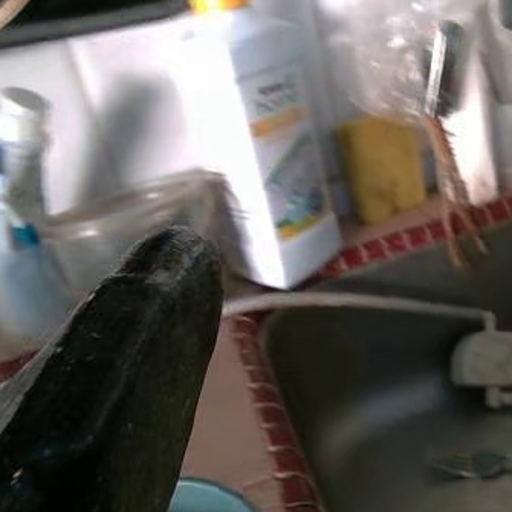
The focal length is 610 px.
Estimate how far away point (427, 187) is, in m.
0.57
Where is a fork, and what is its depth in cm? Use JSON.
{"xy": [482, 466], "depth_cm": 48.2}
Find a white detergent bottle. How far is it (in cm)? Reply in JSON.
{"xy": [240, 55], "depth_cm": 41.1}
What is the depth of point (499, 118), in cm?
53.9
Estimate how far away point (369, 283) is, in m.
0.51
